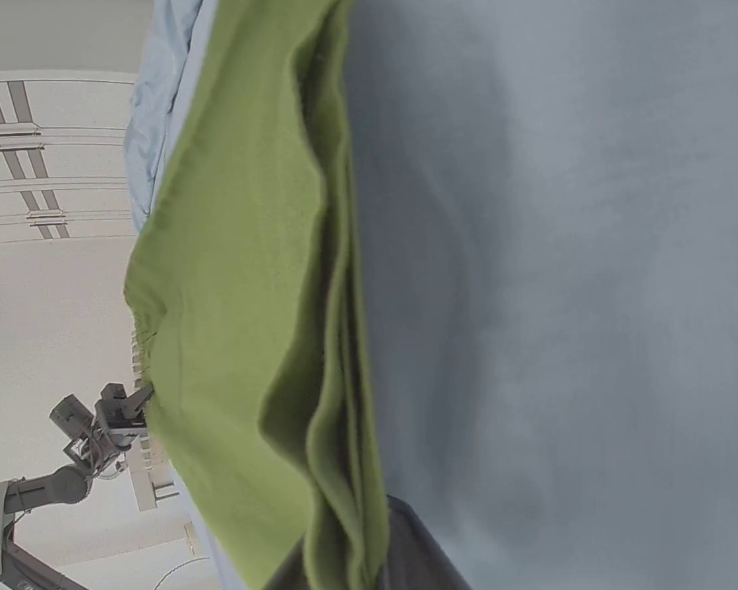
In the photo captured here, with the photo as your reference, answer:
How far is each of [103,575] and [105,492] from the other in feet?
3.17

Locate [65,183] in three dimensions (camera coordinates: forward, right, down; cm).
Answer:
(135.5, -154.6, -61.7)

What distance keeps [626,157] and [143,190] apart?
105.2 cm

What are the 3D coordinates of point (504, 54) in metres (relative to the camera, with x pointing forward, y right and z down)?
(0.067, 0.031, -0.055)

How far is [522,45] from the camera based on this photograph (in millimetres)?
64

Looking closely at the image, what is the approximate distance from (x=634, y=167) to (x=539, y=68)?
29mm

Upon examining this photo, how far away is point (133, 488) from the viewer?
2.50 metres

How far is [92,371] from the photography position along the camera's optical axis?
91.72 inches

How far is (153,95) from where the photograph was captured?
0.54 metres

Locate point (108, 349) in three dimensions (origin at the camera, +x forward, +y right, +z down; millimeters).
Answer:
(2403, -2196, 412)

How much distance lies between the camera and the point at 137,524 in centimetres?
248.0

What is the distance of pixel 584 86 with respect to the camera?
2.19 inches

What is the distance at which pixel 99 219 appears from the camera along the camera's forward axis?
5.922 feet

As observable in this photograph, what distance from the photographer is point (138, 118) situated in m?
0.62

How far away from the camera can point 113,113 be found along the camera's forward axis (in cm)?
108.7

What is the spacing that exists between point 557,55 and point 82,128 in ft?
5.65
